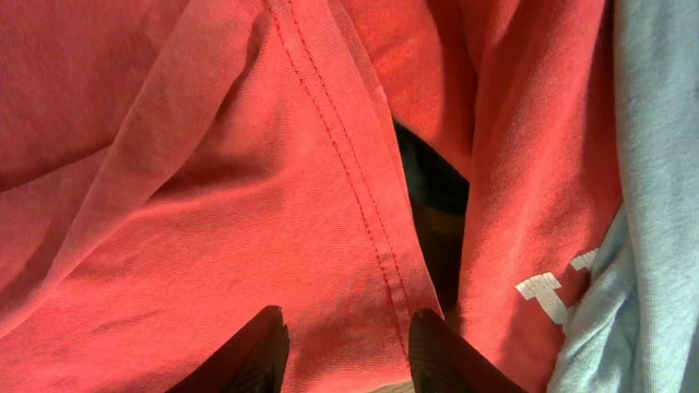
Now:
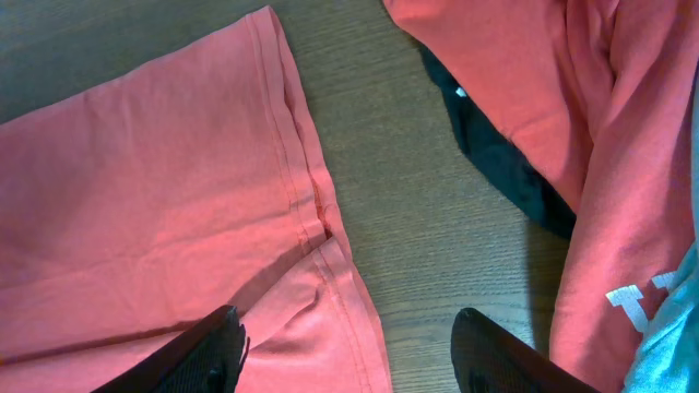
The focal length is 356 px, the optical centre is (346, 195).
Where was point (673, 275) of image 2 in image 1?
[595, 254]
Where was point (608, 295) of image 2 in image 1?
[519, 287]
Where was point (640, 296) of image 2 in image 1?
[557, 285]
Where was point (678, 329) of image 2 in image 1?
[607, 327]
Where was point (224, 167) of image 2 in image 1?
out of view
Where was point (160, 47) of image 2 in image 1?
out of view
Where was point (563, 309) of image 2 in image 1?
[466, 316]
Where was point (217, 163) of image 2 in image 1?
out of view
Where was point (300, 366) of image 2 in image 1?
out of view
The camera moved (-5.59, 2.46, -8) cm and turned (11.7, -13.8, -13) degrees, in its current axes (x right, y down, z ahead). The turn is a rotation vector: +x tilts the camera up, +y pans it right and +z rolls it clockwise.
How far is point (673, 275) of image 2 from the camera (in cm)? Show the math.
In image 1: (595, 254)
Lens distortion: small
Without the rotation = (595, 254) rotated by (-11.7, 13.8, 13) degrees = (746, 445)
Parallax in y = 445 - 275 = 170 px
Pixels from centre = 445 - 195 = 250 px
Depth = (focal length * move down - pixels from centre * move ahead) / parallax = (356 * 2.46 - 250 * (-8)) / 170 = (875.76 - (-2000)) / 170 = 2875.76 / 170 = 16.9 cm
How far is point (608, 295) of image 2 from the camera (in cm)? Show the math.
In image 1: (519, 287)
Lens distortion: small
Without the rotation = (519, 287) rotated by (-11.7, 13.8, 13) degrees = (623, 454)
Parallax in y = 454 - 295 = 159 px
Pixels from centre = 454 - 195 = 259 px
Depth = (focal length * move down - pixels from centre * move ahead) / parallax = (356 * 2.46 - 259 * (-8)) / 159 = (875.76 - (-2072)) / 159 = 2947.76 / 159 = 18.5 cm
